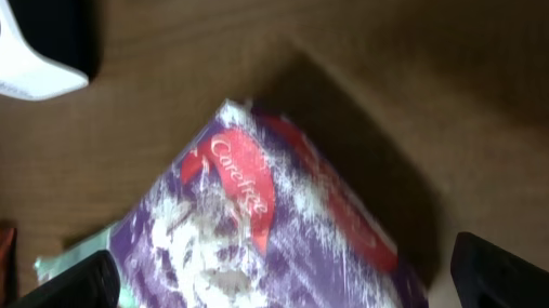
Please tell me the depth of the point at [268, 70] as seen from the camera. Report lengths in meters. Roughly 0.211 meters.
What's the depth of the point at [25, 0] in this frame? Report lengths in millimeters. About 235 millimeters from the camera.
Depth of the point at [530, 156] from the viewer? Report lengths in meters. Close to 0.153 meters.
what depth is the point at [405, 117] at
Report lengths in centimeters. I'd estimate 17.6 centimeters.
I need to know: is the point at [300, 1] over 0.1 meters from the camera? Yes.
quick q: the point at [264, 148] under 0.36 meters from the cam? Yes.
